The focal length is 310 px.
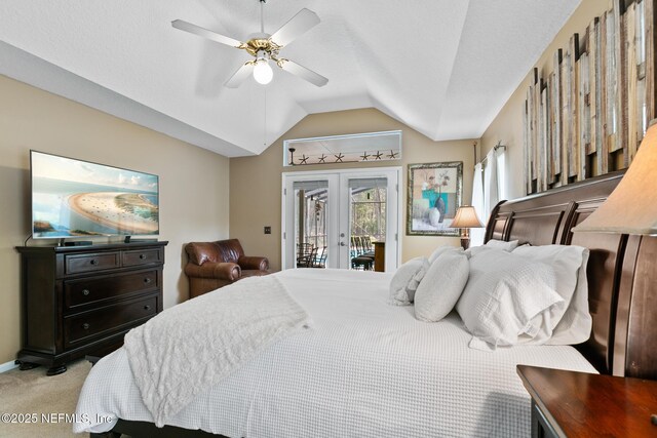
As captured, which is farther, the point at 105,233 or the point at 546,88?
the point at 105,233

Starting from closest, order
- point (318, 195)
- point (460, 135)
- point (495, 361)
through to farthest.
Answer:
point (495, 361)
point (460, 135)
point (318, 195)

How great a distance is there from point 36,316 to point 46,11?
236 cm

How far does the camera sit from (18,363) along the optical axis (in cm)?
263

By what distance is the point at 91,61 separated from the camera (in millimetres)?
2537

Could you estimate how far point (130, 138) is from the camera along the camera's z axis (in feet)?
12.2

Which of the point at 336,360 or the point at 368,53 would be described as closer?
the point at 336,360

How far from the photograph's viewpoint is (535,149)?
2.29 meters

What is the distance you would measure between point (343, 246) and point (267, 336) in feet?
12.1

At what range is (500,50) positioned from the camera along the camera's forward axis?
217 centimetres

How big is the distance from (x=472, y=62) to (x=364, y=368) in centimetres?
224

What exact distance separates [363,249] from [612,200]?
4.25 m

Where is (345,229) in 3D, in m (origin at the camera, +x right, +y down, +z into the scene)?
(0.27, 0.16, 4.99)

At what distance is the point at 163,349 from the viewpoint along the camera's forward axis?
4.52 ft

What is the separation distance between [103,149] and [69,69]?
112 centimetres

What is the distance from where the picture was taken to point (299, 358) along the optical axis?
4.08 feet

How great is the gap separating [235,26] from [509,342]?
3375 mm

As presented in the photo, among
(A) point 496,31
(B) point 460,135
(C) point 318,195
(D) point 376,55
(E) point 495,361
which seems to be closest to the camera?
(E) point 495,361

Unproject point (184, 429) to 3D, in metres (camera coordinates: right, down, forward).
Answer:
(-0.61, 0.89, 1.32)

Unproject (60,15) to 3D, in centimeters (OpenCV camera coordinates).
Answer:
(-189, -143, 221)

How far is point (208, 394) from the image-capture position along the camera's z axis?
127cm

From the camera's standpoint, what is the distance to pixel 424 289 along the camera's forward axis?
1.58m

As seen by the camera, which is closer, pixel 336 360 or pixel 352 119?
pixel 336 360
